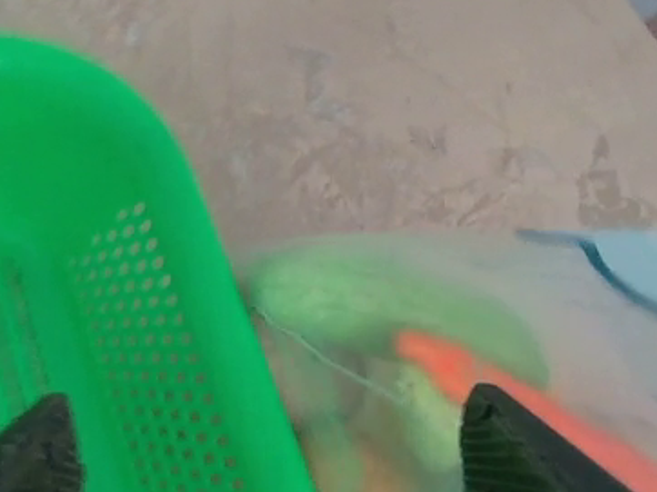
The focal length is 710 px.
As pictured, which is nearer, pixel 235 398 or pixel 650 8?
pixel 235 398

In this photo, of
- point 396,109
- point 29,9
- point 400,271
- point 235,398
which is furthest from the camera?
point 396,109

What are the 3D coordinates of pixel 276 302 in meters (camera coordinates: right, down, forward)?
(-0.026, 0.027, 0.355)

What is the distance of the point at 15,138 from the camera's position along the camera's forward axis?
26.0cm

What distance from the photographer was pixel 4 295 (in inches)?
11.61

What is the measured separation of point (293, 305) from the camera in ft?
1.181

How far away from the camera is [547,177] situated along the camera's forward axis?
1.645 feet

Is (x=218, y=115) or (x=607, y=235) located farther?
(x=607, y=235)

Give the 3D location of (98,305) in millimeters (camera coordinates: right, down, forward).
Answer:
(-93, 24, 283)

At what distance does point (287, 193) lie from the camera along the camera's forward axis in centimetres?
39.1

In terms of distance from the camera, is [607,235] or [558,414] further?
[607,235]

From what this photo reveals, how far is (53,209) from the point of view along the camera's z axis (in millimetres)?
283

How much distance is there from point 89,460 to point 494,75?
0.381 m

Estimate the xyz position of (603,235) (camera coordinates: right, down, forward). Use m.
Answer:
(0.188, -0.009, 0.506)

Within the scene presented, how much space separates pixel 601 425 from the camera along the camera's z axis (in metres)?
0.433

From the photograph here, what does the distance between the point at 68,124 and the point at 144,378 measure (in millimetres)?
99

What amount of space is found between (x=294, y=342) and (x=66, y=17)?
211 millimetres

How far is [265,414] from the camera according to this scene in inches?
9.18

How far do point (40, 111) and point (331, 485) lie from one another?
0.206 meters

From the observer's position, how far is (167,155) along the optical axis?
0.825ft

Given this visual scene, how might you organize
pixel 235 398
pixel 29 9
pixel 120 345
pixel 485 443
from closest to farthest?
pixel 485 443
pixel 235 398
pixel 120 345
pixel 29 9

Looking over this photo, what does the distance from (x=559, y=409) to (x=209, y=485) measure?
246 millimetres

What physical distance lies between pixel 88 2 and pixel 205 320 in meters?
0.229
